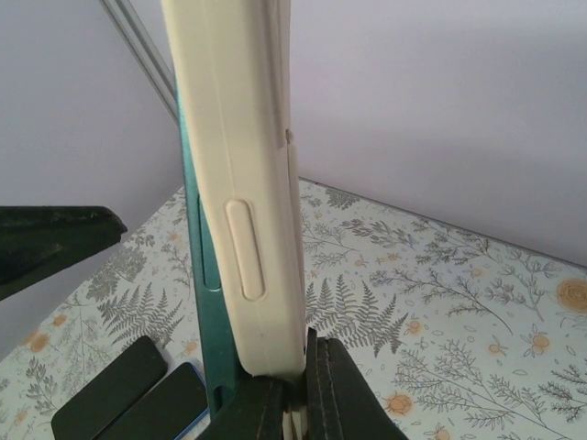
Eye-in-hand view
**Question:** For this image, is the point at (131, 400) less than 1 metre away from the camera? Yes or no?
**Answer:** Yes

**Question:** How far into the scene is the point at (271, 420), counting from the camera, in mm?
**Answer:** 61 millimetres

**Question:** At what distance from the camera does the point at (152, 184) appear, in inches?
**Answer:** 29.1 inches

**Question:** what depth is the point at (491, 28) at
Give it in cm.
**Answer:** 29.8 centimetres

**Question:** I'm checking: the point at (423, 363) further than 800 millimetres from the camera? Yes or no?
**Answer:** No

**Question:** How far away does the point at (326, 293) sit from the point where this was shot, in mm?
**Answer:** 481 millimetres

